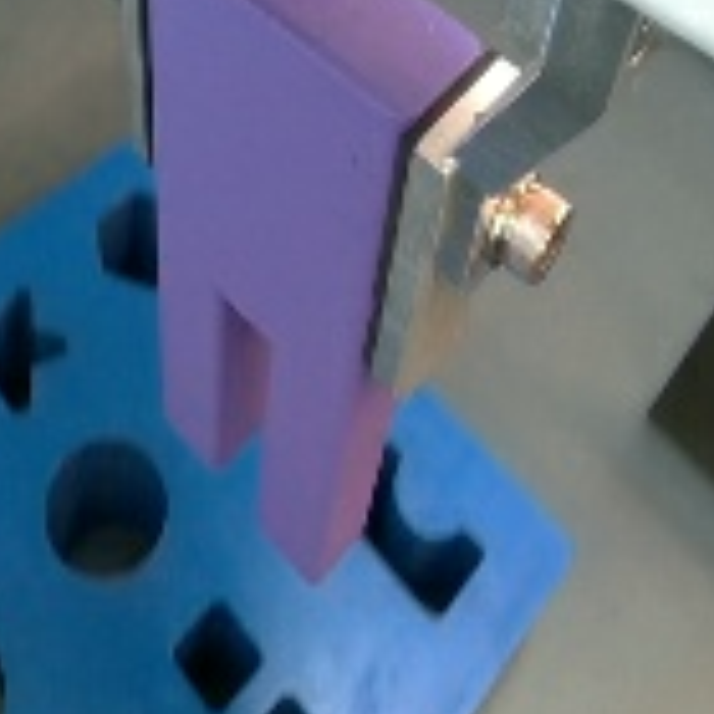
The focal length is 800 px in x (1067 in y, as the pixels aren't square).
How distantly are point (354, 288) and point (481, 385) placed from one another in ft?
0.872

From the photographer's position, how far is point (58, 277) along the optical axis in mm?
307

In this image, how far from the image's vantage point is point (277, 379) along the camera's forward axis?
0.160 m

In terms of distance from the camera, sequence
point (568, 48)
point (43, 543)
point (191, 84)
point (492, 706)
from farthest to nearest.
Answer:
1. point (492, 706)
2. point (43, 543)
3. point (191, 84)
4. point (568, 48)

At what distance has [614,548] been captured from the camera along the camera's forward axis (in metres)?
0.364

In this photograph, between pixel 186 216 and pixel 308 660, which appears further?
pixel 308 660

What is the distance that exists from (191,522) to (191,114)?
15.3 cm

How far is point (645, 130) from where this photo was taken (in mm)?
510

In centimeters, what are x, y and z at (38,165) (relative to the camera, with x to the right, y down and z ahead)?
(-15.6, -7.1, 37.6)

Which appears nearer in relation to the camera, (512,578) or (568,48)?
(568,48)

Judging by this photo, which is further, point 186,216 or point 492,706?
point 492,706

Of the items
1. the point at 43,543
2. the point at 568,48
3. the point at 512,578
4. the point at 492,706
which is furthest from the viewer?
the point at 492,706

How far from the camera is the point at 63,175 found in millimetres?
385

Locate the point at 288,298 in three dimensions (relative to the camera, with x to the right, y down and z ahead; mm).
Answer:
(-13, -8, 146)

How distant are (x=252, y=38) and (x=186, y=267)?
51 millimetres

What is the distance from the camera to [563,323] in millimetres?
420

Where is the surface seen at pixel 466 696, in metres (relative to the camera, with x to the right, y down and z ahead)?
(0.035, 0.082, 0.264)

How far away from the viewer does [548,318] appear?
0.420 m

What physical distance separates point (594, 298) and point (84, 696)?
0.988ft

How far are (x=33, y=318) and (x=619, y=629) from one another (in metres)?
0.256

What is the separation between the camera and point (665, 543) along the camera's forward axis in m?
0.370

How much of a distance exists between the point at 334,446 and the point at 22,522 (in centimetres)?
15.1

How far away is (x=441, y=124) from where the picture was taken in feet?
0.380
